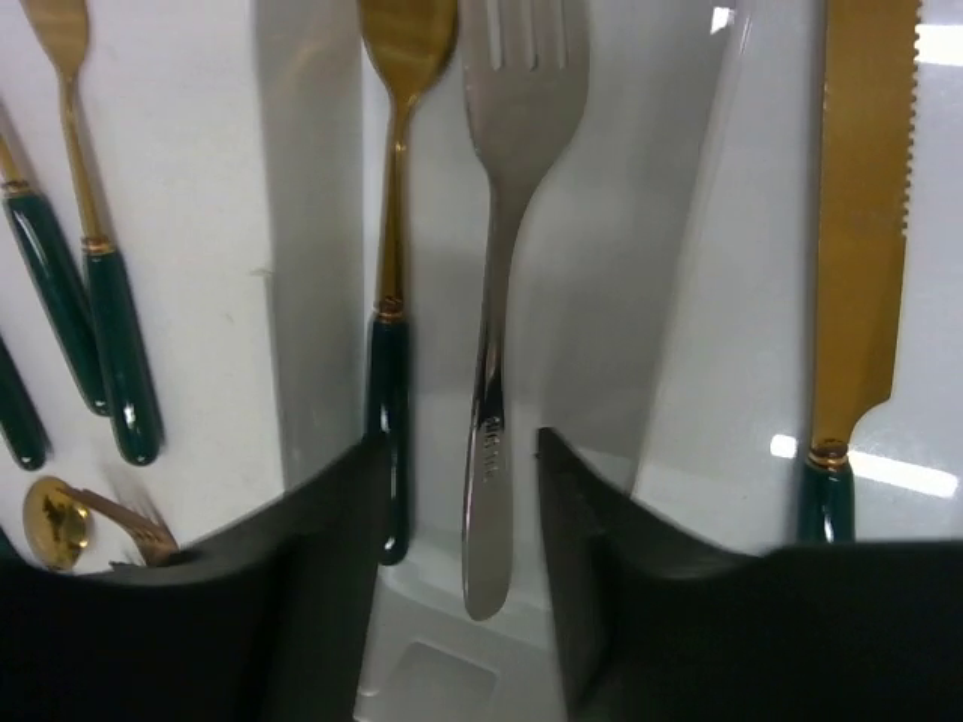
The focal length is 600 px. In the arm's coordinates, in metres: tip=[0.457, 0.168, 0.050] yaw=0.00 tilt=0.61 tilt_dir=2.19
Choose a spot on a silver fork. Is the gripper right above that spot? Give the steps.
Silver fork: at (527, 86)
Going straight down, the gripper lands at: (471, 433)
Gap right in the picture ≈ 0.016 m
Gap up in the picture ≈ 0.080 m
Picture right, in the arm's axes = (cos(yaw), sin(yaw)) = (cos(0.00), sin(0.00)) = (1.000, 0.000)
Picture up, in the arm's axes = (-sin(yaw), cos(yaw)) = (0.000, 1.000)
Move = gap right × picture right + gap up × picture up = 0.016 × (1.000, 0.000) + 0.080 × (0.000, 1.000) = (0.016, 0.080) m
Target = tip + move = (0.457, 0.168) + (0.016, 0.080) = (0.473, 0.248) m
Distance to move = √(0.016² + 0.080²) = 0.082 m
Lined up (within 0.02 m)? 0.082 ≥ 0.02, so no
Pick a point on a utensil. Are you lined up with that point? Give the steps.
Utensil: at (870, 36)
Going straight down, the gripper lands at: (471, 433)
Gap right in the picture ≈ 0.073 m
Gap up in the picture ≈ 0.086 m
Picture right, in the arm's axes = (cos(yaw), sin(yaw)) = (cos(0.00), sin(0.00)) = (1.000, 0.000)
Picture up, in the arm's axes = (-sin(yaw), cos(yaw)) = (0.000, 1.000)
Move = gap right × picture right + gap up × picture up = 0.073 × (1.000, 0.000) + 0.086 × (0.000, 1.000) = (0.073, 0.086) m
Target = tip + move = (0.457, 0.168) + (0.073, 0.086) = (0.530, 0.254) m
Distance to move = √(0.073² + 0.086²) = 0.113 m
Lined up (within 0.02 m)? 0.113 ≥ 0.02, so no
